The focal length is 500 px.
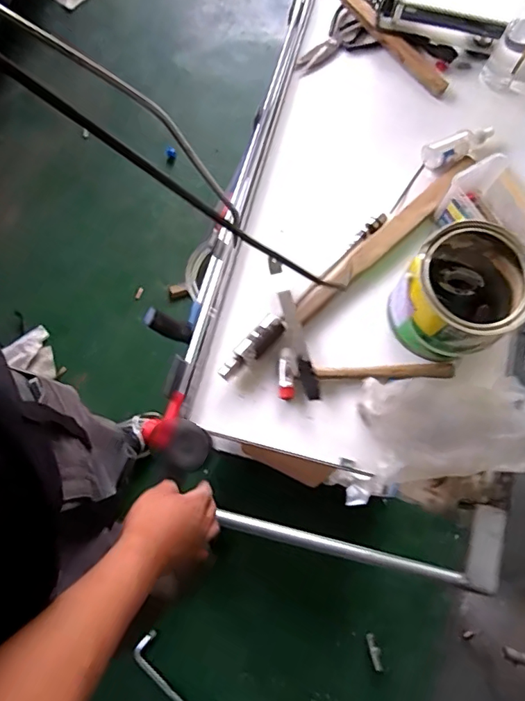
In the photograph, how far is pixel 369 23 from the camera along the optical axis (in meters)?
0.912

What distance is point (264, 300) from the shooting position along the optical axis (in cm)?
78.2

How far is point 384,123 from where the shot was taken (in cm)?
91.3

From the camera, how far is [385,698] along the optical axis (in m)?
1.257

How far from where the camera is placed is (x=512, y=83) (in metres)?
0.896

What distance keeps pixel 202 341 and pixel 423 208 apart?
0.421 m

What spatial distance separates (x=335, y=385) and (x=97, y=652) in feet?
1.514

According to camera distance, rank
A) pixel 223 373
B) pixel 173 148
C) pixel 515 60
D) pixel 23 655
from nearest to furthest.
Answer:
pixel 23 655 → pixel 223 373 → pixel 515 60 → pixel 173 148

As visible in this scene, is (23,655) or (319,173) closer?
(23,655)

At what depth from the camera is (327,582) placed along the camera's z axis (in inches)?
53.00

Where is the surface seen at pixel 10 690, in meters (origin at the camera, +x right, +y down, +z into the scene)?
(-0.175, 0.235, 0.356)

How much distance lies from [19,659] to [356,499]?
3.065 feet

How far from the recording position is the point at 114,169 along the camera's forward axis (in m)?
1.602

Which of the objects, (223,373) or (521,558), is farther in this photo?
(521,558)

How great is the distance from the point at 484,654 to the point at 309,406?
1022mm

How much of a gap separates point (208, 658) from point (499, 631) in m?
0.725

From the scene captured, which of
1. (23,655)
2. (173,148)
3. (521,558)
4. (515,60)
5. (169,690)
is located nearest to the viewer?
(23,655)

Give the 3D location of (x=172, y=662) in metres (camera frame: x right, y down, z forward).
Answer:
(-0.220, 0.763, 1.249)

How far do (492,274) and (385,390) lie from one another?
262 millimetres

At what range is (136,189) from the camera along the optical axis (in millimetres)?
1594

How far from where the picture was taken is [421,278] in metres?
0.662

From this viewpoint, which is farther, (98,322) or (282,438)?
(98,322)

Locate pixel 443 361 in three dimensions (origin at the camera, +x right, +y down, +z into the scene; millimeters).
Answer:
(274, 17, 757)
